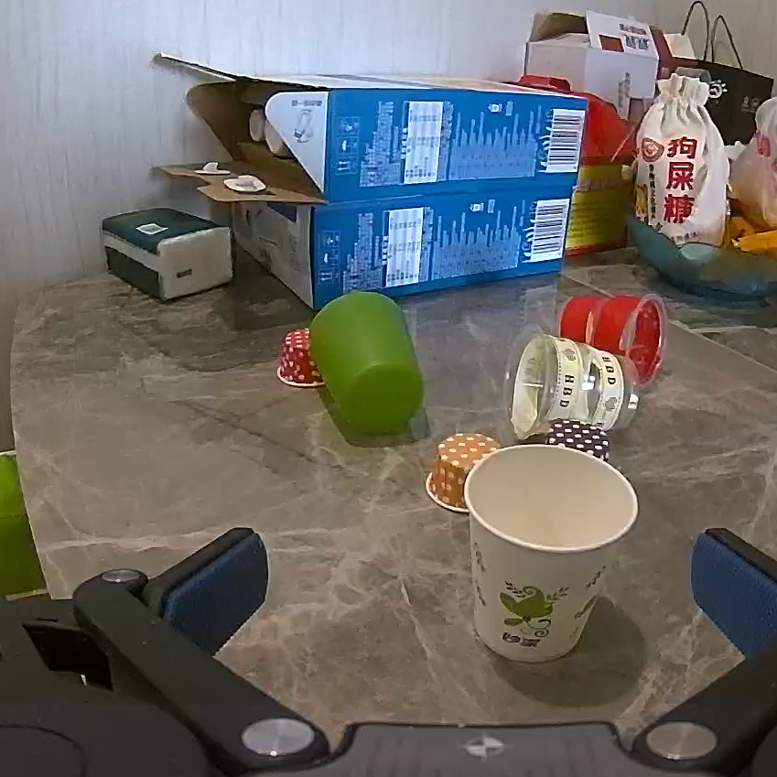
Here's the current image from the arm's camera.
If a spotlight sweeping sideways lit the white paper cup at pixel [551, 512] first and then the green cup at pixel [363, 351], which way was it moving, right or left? left
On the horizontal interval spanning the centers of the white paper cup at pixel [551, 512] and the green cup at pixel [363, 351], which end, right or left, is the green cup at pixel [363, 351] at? left
